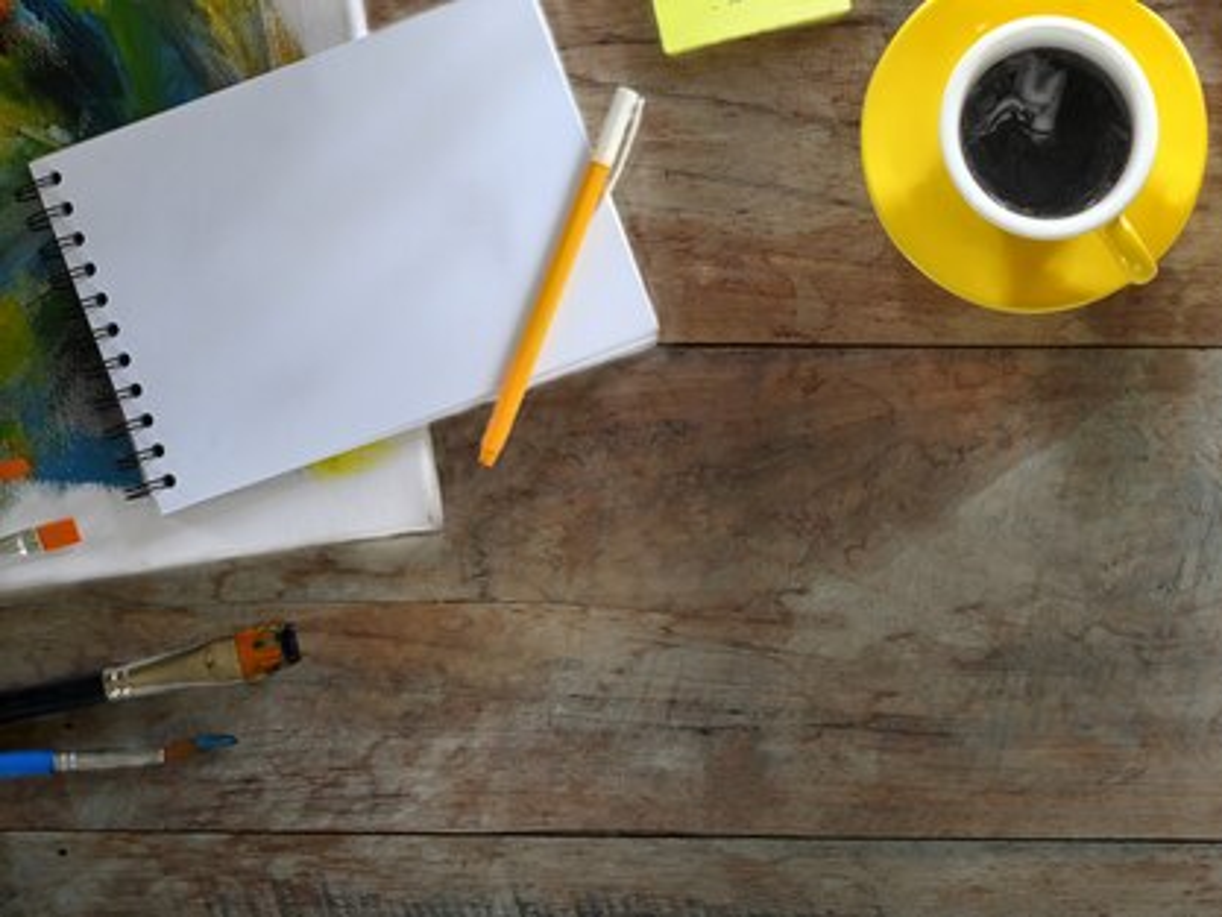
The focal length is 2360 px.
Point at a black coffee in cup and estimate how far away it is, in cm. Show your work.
Position in the image: (1047, 133)
Opposite edges: (968, 95), (1123, 171)
Apparent size = √((1123 - 968)² + (171 - 95)²) = 173 px
True size ≈ 6.3 cm
Distance from the camera = focal length × true size / apparent size = 2360 × 6.3 / 173 = 85.9 cm
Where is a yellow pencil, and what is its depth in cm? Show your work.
Position in the image: (564, 268)
Opposite edges: (482, 464), (634, 92)
Apparent size = √((634 - 482)² + (464 - 92)²) = 402 px
True size ≈ 15.3 cm
Distance from the camera = focal length × true size / apparent size = 2360 × 15.3 / 402 = 89.8 cm
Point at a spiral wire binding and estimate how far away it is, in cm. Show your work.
Position in the image: (101, 329)
Opposite edges: (36, 180), (156, 490)
Apparent size = √((156 - 36)² + (490 - 180)²) = 332 px
True size ≈ 12.9 cm
Distance from the camera = focal length × true size / apparent size = 2360 × 12.9 / 332 = 91.7 cm
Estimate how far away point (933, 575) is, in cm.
93.2
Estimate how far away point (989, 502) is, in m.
0.930
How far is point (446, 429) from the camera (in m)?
0.929
